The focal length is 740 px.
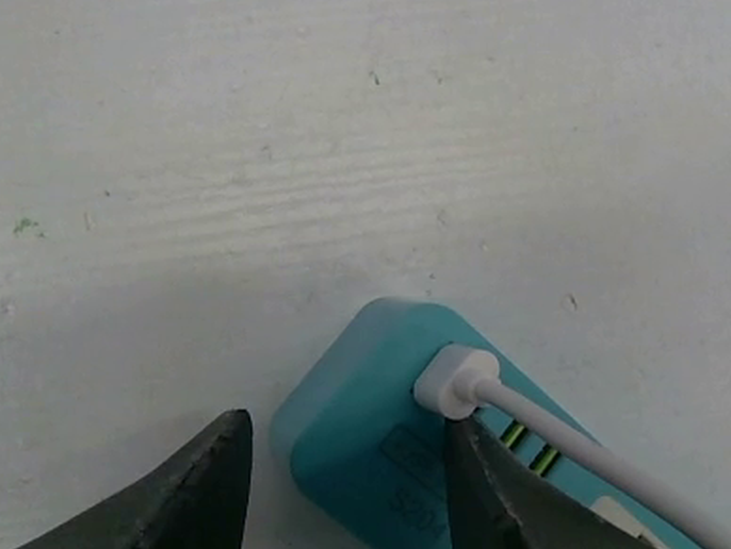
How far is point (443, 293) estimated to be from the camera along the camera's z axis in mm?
181

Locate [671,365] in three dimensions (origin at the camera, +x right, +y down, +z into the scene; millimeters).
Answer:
(83, 24, 195)

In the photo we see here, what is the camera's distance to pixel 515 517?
0.088 meters

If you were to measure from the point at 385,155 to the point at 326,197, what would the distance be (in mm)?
18

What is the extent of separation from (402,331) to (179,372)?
0.055 m

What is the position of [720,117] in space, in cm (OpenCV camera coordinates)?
(9.8, -4.3, 19.9)

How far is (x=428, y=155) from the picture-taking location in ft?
0.593

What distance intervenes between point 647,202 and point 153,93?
5.00 inches

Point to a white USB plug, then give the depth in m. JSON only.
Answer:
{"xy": [451, 380], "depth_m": 0.139}

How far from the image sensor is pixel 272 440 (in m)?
0.167

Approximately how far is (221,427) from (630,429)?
11.4 centimetres

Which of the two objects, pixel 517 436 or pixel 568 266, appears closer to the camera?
pixel 517 436

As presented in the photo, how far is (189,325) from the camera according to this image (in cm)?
16.8

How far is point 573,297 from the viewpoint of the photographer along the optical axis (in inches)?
7.43

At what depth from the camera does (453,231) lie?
182 millimetres

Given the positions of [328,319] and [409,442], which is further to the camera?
[328,319]

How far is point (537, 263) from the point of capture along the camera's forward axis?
187mm

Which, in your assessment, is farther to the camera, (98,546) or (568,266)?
(568,266)
